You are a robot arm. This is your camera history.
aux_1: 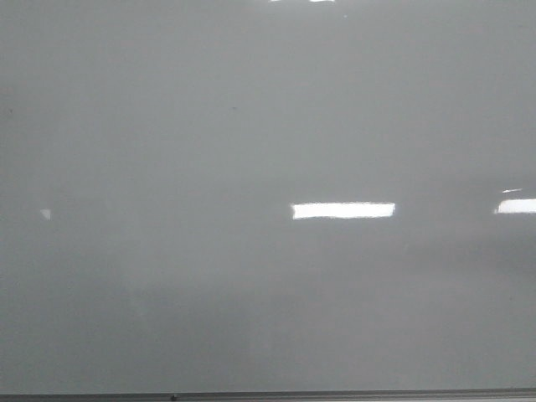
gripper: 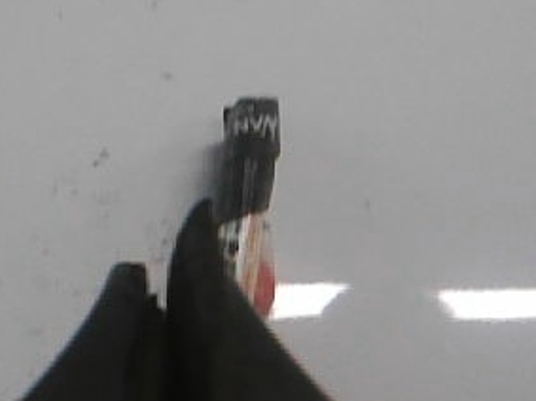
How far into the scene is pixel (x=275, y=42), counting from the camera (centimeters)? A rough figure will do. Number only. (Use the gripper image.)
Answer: 37
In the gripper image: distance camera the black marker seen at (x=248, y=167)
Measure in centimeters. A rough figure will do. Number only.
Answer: 33
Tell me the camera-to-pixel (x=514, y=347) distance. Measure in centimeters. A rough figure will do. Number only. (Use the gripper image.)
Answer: 35
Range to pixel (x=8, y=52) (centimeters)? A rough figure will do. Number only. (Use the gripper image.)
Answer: 36
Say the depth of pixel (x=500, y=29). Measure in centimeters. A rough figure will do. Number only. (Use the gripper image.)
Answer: 37
